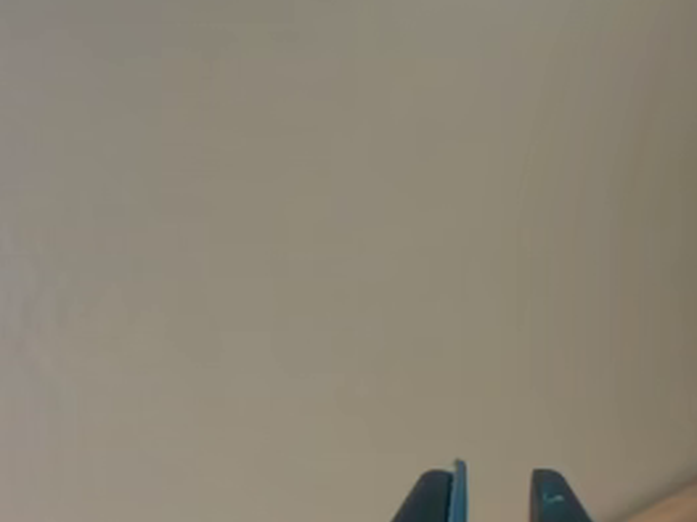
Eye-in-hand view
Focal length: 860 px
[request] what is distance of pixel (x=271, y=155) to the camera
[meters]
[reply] Roughly 0.506 m.
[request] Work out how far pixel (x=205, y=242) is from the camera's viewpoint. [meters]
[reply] Roughly 0.526 m.
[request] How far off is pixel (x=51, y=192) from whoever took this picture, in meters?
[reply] Roughly 0.504 m.
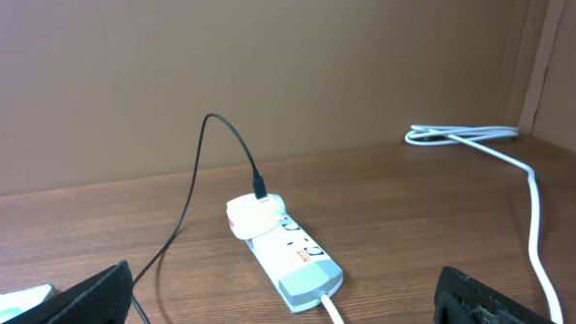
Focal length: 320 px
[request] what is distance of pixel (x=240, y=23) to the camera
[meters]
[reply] Roughly 0.539 m.
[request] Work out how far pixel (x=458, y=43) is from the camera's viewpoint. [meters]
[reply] Roughly 0.592 m.
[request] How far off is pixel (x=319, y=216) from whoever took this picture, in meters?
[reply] Roughly 0.449 m.
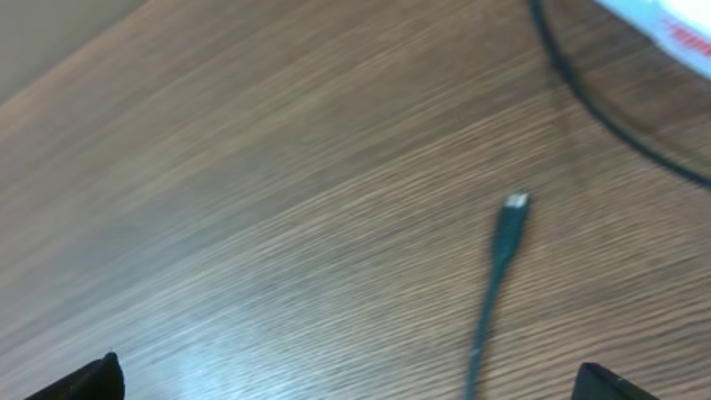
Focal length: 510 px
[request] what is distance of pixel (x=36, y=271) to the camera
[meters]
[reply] Roughly 0.358 m.
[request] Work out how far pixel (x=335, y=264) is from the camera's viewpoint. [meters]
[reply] Roughly 0.263 m.
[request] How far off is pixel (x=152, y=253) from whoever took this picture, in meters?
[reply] Roughly 0.318 m.
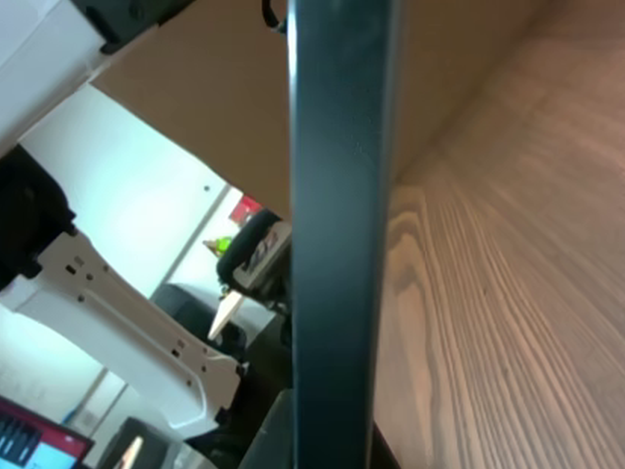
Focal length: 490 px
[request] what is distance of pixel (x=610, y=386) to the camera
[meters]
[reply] Roughly 0.302 m.
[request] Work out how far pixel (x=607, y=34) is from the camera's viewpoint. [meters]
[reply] Roughly 0.550 m.
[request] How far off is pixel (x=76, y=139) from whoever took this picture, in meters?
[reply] Roughly 2.291 m.
